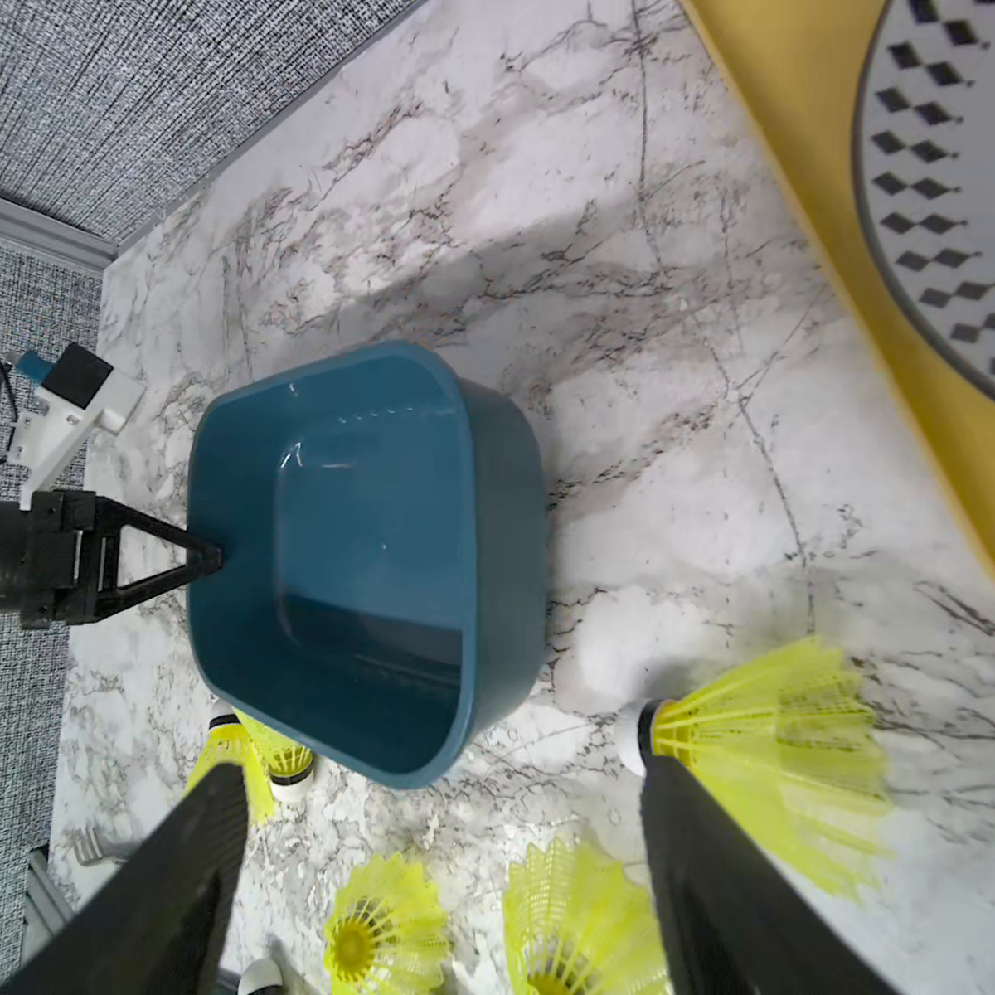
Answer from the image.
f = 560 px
Say how the jaws should travel, in their own frame, to arrive at the pinched shuttlecock at [385, 955].
left by 3 cm / down by 23 cm / forward by 9 cm
To get my fingers lined up with the teal storage box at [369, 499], which way and how far do I move sideways?
left by 5 cm
What advance is still needed to bring the fingertips level with the teal storage box?
around 23 cm
